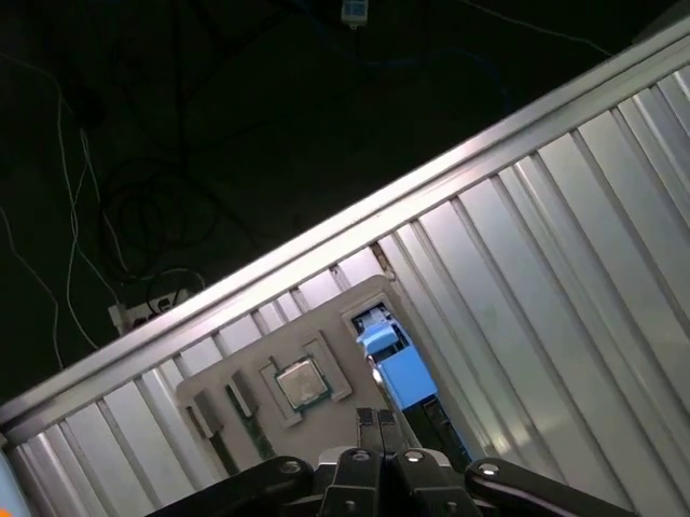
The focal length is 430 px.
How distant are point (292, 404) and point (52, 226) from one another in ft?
4.041

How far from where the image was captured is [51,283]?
1.241 m

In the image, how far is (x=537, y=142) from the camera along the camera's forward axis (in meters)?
0.368

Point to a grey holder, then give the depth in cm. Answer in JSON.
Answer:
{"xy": [323, 321], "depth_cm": 36.3}

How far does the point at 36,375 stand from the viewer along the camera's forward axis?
4.049 ft

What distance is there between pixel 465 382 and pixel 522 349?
0.057m

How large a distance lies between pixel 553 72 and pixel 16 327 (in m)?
1.728

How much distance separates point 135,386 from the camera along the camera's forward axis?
0.373m

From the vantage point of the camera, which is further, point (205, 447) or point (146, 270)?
point (146, 270)

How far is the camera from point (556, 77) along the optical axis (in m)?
1.204

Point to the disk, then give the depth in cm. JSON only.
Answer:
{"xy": [398, 367], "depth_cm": 21.1}

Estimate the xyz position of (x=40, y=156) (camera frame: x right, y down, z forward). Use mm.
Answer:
(-899, -318, 1244)

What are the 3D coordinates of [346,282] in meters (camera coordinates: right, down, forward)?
(0.002, 0.016, 0.372)

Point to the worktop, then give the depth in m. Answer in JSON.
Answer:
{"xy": [562, 236], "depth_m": 0.368}

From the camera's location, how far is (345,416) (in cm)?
35.9

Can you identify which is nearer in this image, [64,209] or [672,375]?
[672,375]

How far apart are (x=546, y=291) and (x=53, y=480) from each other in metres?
0.464

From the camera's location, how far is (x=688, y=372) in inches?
14.30

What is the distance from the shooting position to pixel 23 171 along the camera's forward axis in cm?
124.8
